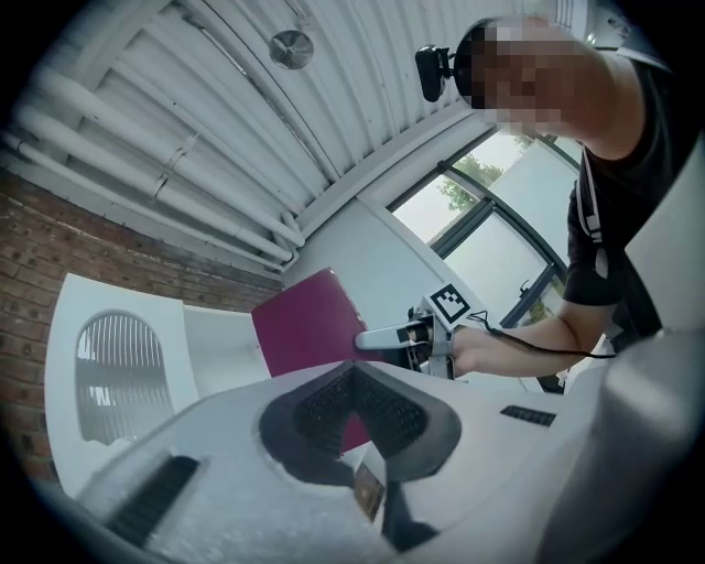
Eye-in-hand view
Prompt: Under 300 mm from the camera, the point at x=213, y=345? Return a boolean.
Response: false

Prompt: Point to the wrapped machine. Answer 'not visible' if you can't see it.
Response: not visible

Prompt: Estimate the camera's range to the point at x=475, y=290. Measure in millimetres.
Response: 1186

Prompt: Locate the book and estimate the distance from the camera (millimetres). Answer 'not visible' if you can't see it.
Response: x=308, y=332, 253 mm

